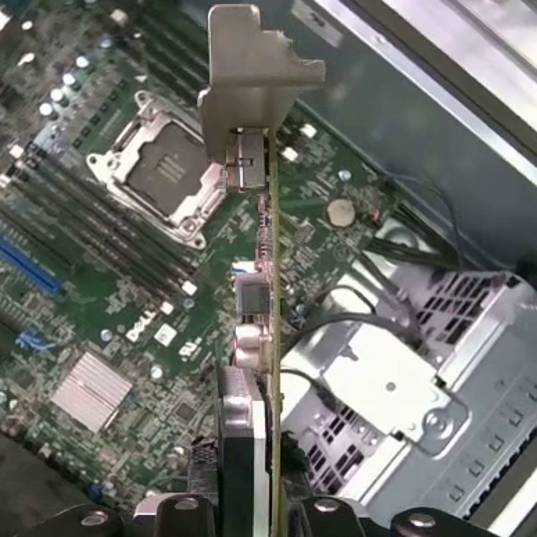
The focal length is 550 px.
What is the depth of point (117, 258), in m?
0.386
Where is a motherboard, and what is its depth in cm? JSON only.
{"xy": [46, 268], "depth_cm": 38.6}
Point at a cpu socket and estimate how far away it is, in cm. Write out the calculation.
Pixel: (157, 174)
Edges: (121, 134), (216, 206)
Size in pixels = sqrt((216 - 121)**2 + (206 - 134)**2) = 119 px
Physical size ~ 8.3 cm
Depth = focal length * physical size / size in pixels = 550 * 8.3 / 119 = 38.4 cm
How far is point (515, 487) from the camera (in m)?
0.259
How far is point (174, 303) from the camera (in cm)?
38.8
